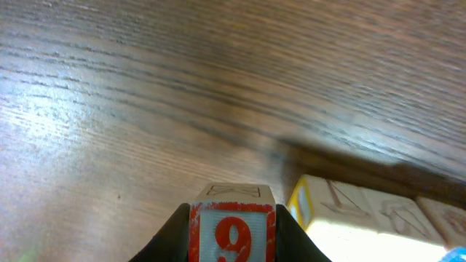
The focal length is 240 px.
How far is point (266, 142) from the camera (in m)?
0.12
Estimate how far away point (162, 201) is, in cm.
14.7
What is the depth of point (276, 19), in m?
0.09
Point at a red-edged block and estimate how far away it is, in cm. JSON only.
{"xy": [231, 215], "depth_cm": 7.5}
